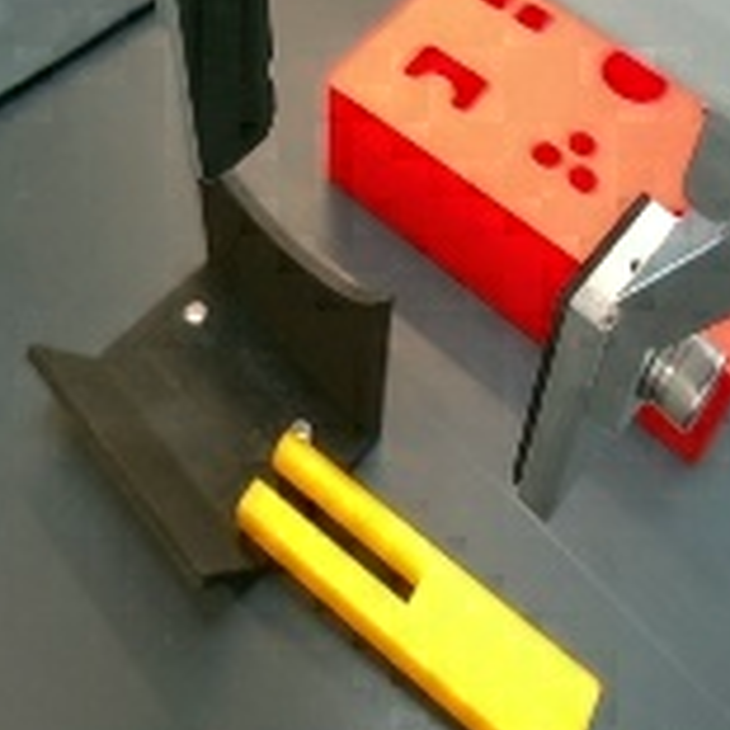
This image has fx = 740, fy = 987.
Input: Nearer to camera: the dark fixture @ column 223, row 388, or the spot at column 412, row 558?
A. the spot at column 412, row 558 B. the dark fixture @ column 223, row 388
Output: A. the spot at column 412, row 558
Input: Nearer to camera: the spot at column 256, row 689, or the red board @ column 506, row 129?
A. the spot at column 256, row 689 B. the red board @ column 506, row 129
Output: A. the spot at column 256, row 689
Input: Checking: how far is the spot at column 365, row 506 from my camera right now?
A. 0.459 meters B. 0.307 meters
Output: B. 0.307 meters
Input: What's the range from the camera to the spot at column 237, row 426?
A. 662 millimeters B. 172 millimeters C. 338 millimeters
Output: C. 338 millimeters
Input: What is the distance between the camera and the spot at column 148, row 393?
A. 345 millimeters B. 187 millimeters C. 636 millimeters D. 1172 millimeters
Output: A. 345 millimeters
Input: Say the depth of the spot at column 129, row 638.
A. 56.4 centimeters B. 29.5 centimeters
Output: B. 29.5 centimeters
